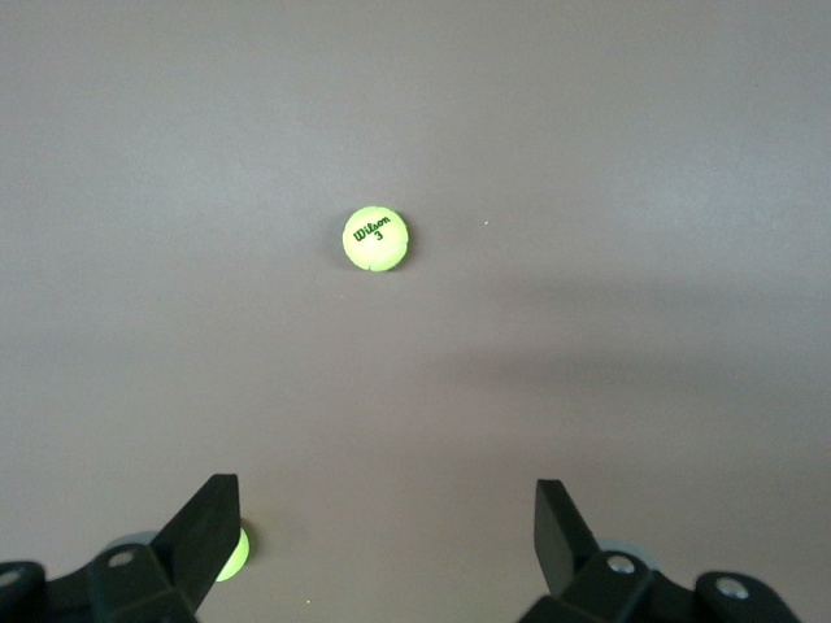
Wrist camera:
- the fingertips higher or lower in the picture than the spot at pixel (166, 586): higher
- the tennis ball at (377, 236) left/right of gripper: left
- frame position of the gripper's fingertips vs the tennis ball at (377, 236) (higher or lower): lower
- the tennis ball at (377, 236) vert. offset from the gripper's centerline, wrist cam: up by 11.2 centimeters
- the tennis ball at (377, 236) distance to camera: 50.4 centimeters
